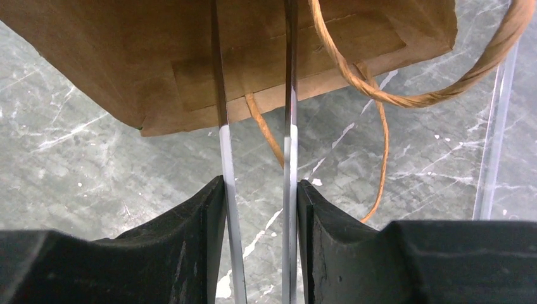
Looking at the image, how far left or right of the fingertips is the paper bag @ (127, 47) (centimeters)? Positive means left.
8.8
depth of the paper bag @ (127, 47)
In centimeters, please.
17.5
